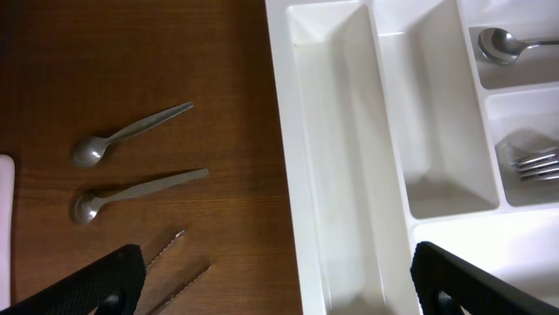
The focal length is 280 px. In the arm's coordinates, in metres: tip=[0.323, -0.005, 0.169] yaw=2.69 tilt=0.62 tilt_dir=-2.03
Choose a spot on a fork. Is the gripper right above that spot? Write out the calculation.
Fork: at (538, 165)
Where the gripper would land: (277, 223)
Gap right in the image: about 0.259 m
Gap up in the image: about 0.059 m
Image right, in the arm's axes = (cos(yaw), sin(yaw)) = (cos(2.69), sin(2.69)) = (-0.900, 0.436)
Image up, in the arm's axes = (-sin(yaw), cos(yaw)) = (-0.436, -0.900)
Move = gap right * image right + gap up * image up = 0.259 * (-0.900, 0.436) + 0.059 * (-0.436, -0.900) = (-0.259, 0.060) m
Target = tip + move = (0.323, -0.005) + (-0.259, 0.060) = (0.064, 0.055) m
Distance to move = sqrt((-0.259)^2 + 0.060^2) = 0.266 m
Lined up (within 0.02 m)? 0.266 >= 0.02, so no
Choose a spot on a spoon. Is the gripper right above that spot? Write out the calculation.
Spoon: at (90, 148)
Where the gripper would land: (277, 223)
Gap right in the image: about -0.181 m
Gap up in the image: about 0.068 m
Image right, in the arm's axes = (cos(yaw), sin(yaw)) = (cos(2.69), sin(2.69)) = (-0.900, 0.436)
Image up, in the arm's axes = (-sin(yaw), cos(yaw)) = (-0.436, -0.900)
Move = gap right * image right + gap up * image up = -0.181 * (-0.900, 0.436) + 0.068 * (-0.436, -0.900) = (0.133, -0.140) m
Target = tip + move = (0.323, -0.005) + (0.133, -0.140) = (0.456, -0.145) m
Distance to move = sqrt(0.133^2 + (-0.140)^2) = 0.193 m
Lined up (within 0.02 m)? 0.193 >= 0.02, so no
